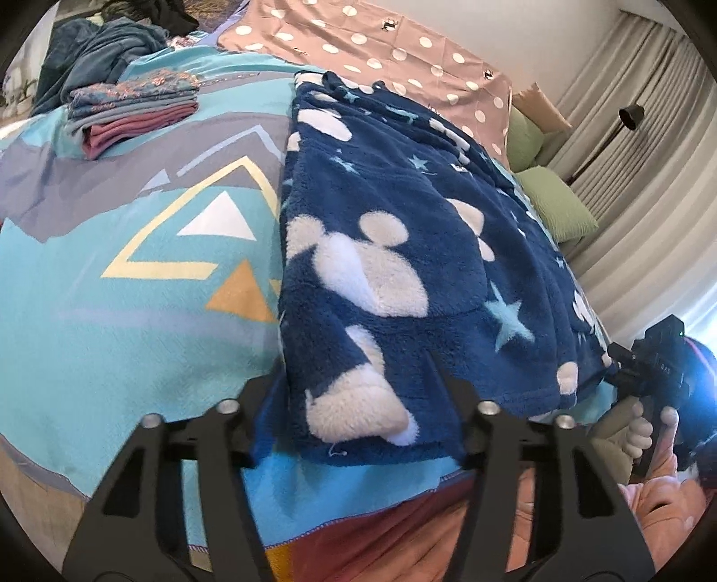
[INFO] the navy fleece garment near (403, 250) range from camera (centimeters): 16.0
[INFO] the blue patterned blanket near (134, 313) range from camera (centimeters): 10.0
[INFO] the surface at (313, 166) range from camera (centimeters): 18.0
